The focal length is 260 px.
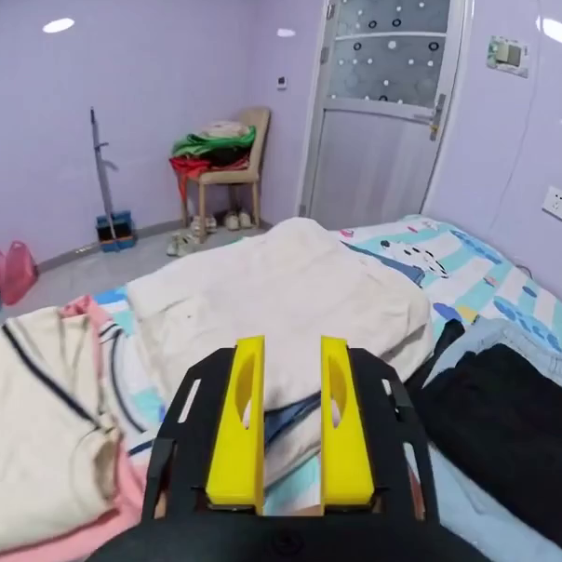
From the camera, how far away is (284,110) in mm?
1579

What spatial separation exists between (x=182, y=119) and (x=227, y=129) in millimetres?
349

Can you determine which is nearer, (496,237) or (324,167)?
(496,237)

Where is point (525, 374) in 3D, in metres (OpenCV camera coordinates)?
(0.372, 0.117, 0.274)

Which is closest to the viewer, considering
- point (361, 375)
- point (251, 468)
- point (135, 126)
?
point (251, 468)

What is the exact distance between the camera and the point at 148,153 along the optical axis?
1.636 meters

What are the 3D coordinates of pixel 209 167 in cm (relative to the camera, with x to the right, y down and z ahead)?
(-46.7, -77.2, 168.1)

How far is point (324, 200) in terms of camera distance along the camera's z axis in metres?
1.633

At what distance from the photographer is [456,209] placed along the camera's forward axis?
102.0cm

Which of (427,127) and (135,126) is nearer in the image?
(427,127)

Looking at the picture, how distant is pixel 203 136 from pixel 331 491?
6.363ft

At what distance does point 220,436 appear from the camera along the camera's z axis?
0.215ft

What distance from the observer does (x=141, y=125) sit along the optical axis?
1511 mm

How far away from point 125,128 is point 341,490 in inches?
81.27

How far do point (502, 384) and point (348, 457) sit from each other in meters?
0.358

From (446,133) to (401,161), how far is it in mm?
265

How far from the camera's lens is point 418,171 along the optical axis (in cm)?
112.0

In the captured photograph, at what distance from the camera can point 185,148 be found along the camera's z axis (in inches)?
63.50

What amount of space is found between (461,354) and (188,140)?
188.2 centimetres

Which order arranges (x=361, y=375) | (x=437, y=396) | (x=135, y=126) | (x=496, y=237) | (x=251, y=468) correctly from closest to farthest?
(x=251, y=468)
(x=361, y=375)
(x=437, y=396)
(x=496, y=237)
(x=135, y=126)

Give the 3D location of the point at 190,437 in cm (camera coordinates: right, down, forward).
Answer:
(-2.8, 4.5, 6.5)

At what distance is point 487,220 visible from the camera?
91.8 centimetres
